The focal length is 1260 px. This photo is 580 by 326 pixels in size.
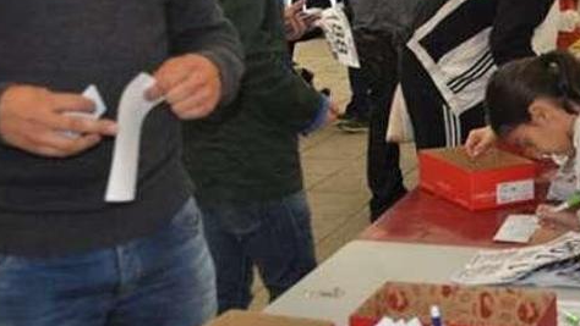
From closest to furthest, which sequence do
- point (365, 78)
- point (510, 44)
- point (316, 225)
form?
point (510, 44)
point (316, 225)
point (365, 78)

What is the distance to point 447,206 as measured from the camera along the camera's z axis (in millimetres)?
3022

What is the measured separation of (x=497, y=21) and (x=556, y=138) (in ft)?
3.70

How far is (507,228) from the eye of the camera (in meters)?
2.75

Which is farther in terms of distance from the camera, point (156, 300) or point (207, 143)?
point (207, 143)

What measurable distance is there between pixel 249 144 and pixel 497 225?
58 cm

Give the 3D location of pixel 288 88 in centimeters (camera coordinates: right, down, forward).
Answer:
(0, -17, 281)

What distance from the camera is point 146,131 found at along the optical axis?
1.86 meters

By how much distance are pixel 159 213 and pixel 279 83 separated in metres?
0.99

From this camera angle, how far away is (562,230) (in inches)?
105

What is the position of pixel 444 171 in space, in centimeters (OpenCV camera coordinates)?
(37, 2, 307)

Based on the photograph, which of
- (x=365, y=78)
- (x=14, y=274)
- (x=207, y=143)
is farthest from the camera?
(x=365, y=78)

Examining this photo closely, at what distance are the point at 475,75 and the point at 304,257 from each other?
1330mm

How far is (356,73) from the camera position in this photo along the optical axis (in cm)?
748

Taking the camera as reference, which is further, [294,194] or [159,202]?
[294,194]

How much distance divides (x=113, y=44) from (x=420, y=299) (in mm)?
629

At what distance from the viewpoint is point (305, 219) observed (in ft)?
9.68

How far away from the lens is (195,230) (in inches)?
76.9

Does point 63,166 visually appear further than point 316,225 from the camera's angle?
No

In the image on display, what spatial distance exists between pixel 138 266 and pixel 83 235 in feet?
0.33

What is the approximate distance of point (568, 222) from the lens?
2.72 m

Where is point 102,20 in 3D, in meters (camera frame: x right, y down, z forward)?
(-0.27, -0.20, 1.78)

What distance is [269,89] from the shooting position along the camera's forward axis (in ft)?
9.19
